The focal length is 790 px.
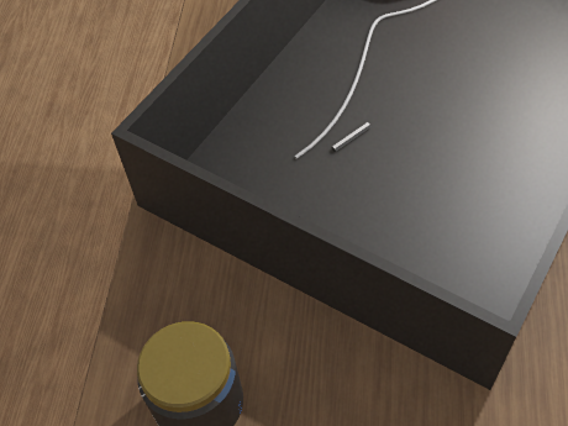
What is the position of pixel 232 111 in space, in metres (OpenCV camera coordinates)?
(-0.057, -0.114, 0.896)

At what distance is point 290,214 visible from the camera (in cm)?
67.9

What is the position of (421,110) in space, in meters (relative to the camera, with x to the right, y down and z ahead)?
(0.157, -0.117, 0.885)

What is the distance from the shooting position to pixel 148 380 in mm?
629

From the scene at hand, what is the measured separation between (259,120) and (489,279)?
1.020ft

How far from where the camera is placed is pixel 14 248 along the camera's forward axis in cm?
179.9

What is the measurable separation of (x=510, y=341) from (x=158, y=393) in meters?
0.278

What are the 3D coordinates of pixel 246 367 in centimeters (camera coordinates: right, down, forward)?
(-3.4, 14.1, 73.4)

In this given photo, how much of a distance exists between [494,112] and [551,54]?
0.123 meters

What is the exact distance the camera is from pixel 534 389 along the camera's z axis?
705 millimetres

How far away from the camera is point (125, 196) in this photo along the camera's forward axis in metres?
1.859

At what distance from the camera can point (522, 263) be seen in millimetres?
772

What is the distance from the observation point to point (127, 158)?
758mm

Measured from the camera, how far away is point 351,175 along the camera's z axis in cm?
84.0

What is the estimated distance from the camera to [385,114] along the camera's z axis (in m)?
0.884
